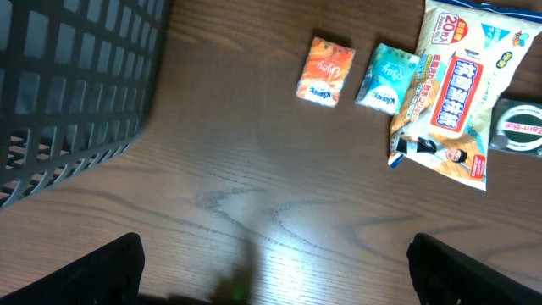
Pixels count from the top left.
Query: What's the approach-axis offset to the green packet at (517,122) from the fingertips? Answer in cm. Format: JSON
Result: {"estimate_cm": 24.9}
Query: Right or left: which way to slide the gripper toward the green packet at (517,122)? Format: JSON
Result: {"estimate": "right"}
